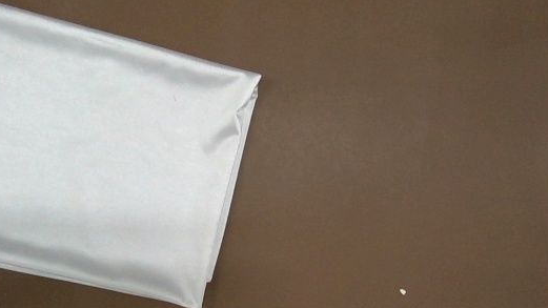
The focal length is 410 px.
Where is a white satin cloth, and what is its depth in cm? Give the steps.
Position in the image: (92, 144)
Edge pixels: (41, 275), (100, 32)
Apparent span = √((100 - 41)² + (275 - 32)²) = 250 px
Real span ≈ 34.8 cm
Distance from the camera = focal length × real span / apparent span = 410 × 34.8 / 250 = 57.1 cm
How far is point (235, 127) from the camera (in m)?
0.57
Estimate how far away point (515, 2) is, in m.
0.62
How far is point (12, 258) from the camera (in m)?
0.56
